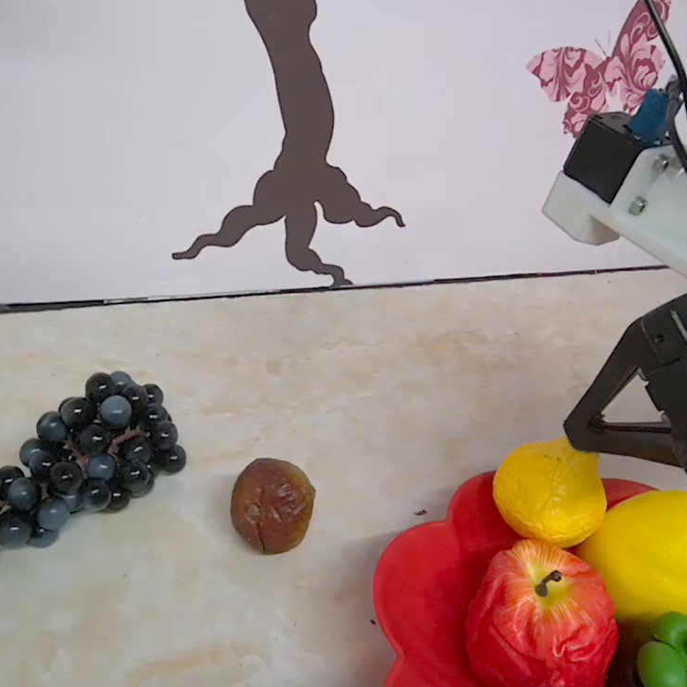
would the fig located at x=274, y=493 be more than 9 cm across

No

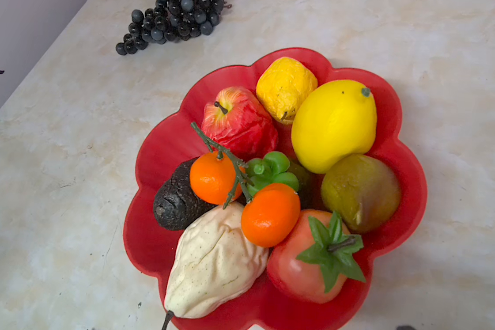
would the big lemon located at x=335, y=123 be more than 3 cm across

Yes

